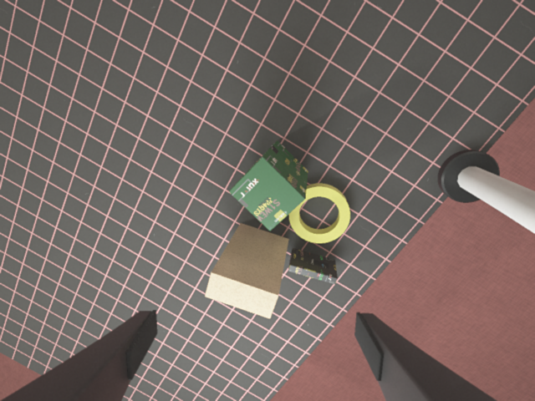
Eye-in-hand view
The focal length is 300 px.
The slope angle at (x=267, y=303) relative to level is 0°.
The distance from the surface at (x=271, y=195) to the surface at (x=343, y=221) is 20.8 centimetres.
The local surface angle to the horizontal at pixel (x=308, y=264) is 90°.
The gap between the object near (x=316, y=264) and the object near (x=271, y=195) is 11.3 centimetres.
